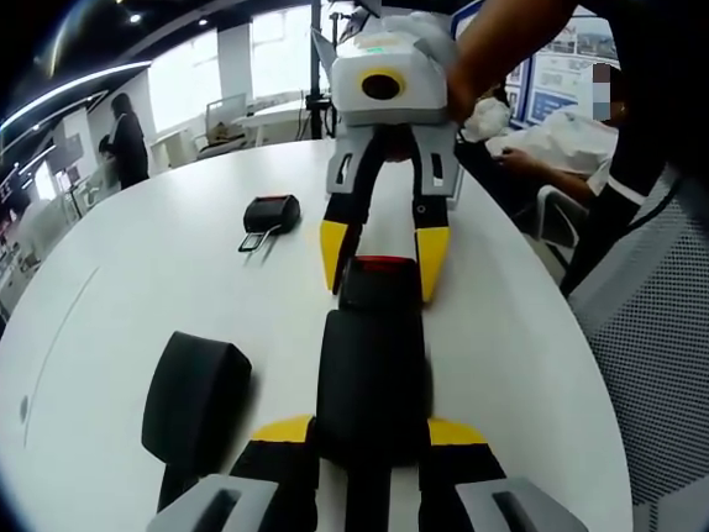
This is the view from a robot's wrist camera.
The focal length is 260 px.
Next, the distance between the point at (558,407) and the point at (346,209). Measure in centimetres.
20
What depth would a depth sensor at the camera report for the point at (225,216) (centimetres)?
30
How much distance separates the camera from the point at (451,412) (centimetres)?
12
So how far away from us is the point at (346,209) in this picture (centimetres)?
19
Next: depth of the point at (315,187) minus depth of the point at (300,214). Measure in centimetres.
6
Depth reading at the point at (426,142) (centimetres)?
17
